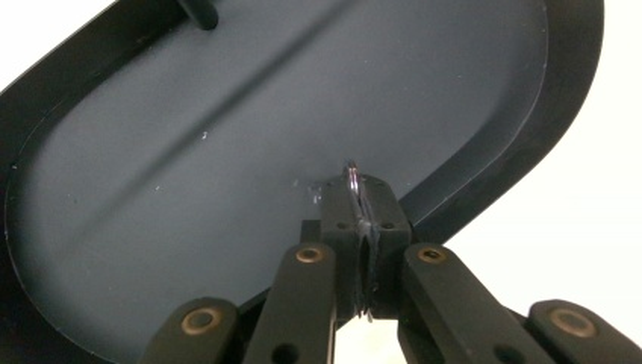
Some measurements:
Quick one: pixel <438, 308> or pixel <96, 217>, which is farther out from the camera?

I think pixel <96, 217>.

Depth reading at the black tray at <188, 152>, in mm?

Roughly 155 mm.

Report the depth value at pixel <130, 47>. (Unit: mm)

About 146 mm from the camera.

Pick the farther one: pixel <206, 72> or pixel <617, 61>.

It would be pixel <617, 61>.

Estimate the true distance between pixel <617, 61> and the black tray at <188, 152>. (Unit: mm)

approx 230 mm

